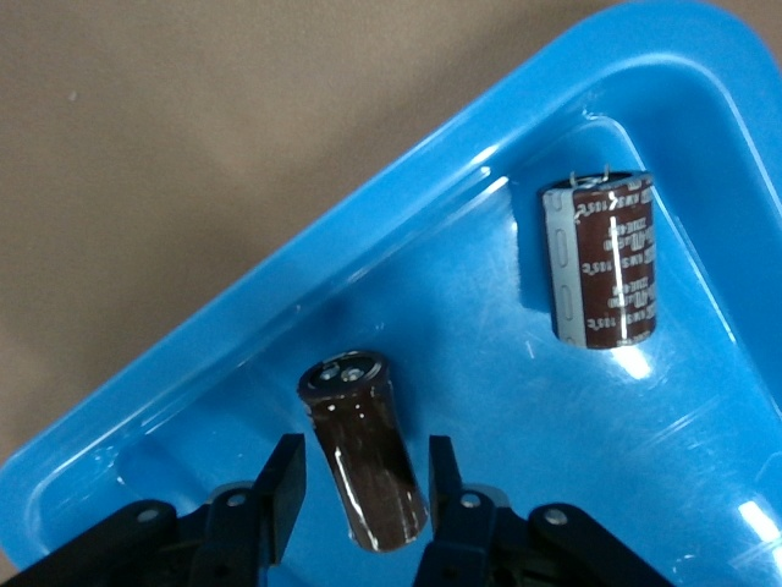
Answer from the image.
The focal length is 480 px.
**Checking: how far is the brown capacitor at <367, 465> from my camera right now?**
The brown capacitor at <367, 465> sits about 5.6 inches away.

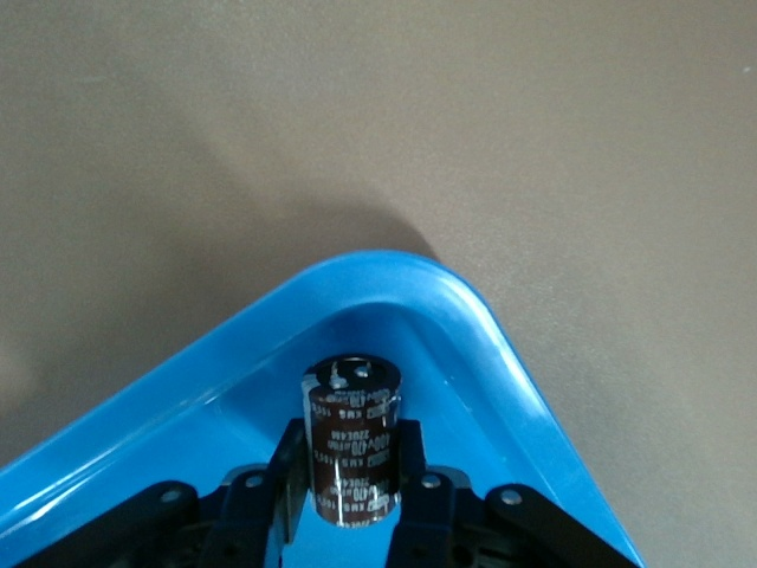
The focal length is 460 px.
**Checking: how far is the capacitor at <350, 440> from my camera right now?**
The capacitor at <350, 440> sits about 5.2 inches away.

